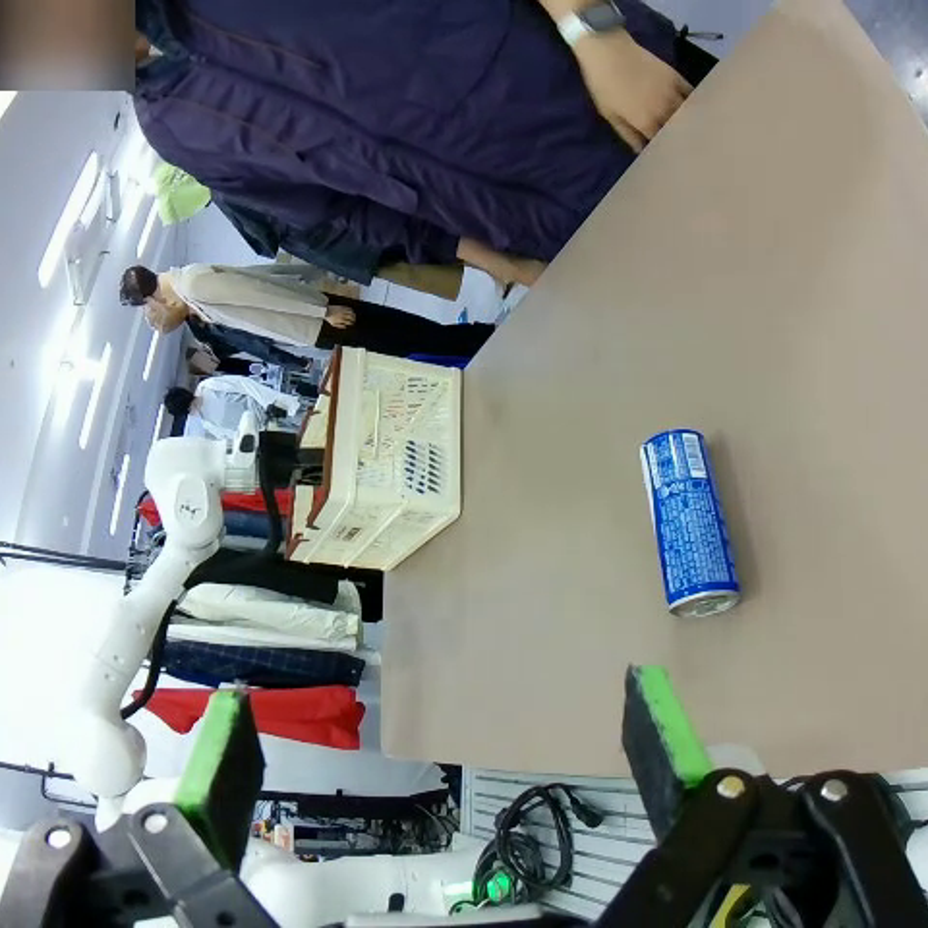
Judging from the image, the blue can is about 14 cm long.
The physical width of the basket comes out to 20 cm.
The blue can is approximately 5 cm in width.
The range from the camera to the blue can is 47 cm.
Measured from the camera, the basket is 102 cm away.
